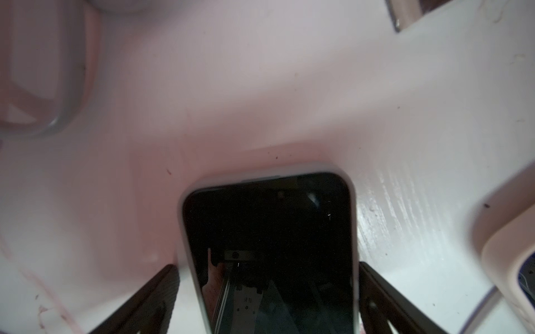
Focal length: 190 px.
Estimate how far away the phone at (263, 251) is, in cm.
8.3
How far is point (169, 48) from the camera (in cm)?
7.4
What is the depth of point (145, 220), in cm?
8.9
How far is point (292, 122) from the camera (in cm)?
8.0
